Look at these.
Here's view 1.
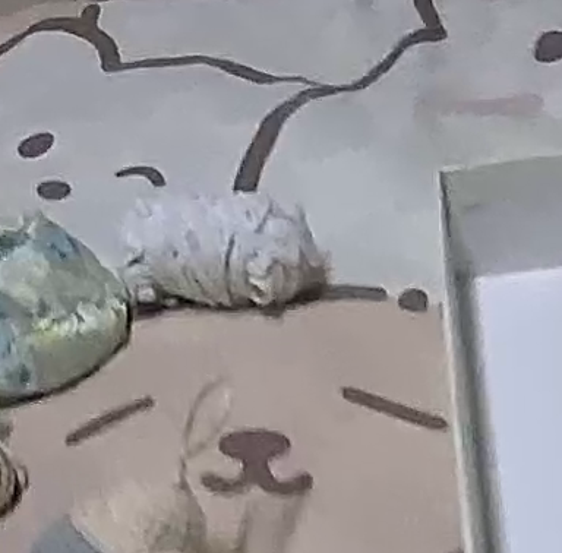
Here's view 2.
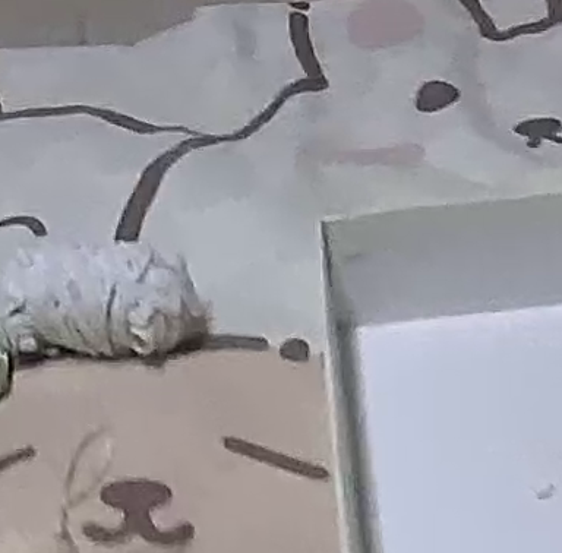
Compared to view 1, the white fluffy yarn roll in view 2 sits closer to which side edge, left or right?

left

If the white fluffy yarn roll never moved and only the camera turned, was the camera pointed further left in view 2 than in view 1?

no

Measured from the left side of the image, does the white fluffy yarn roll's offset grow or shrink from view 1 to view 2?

shrink

